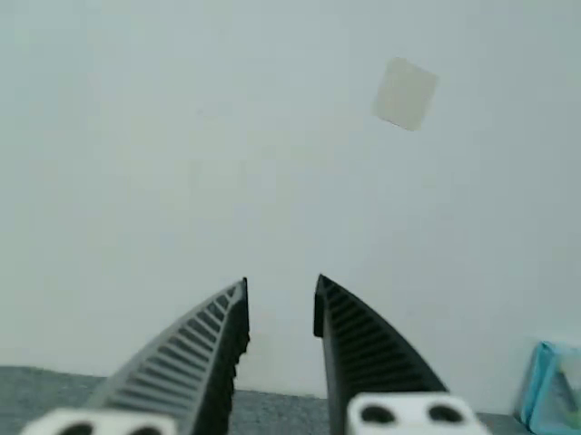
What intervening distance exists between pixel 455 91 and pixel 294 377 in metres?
0.379

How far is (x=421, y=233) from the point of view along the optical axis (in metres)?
0.481

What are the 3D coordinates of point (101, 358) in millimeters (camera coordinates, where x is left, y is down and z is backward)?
(199, 160, -457)

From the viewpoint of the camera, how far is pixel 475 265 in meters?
0.510

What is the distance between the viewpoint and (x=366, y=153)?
0.434 metres

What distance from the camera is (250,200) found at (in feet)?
1.449

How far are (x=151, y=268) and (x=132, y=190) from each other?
9.0 centimetres

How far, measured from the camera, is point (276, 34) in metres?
0.379

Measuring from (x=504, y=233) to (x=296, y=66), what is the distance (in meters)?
0.318

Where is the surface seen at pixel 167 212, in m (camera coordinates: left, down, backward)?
(0.120, -0.001, -0.434)

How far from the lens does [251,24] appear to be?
0.376m

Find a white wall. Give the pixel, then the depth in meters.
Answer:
(272,136), 0.418 meters

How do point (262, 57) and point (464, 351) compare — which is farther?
point (464, 351)

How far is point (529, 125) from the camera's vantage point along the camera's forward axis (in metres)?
0.444

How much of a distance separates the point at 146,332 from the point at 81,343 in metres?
0.068

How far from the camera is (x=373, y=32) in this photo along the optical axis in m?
0.388

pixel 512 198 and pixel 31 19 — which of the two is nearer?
pixel 31 19
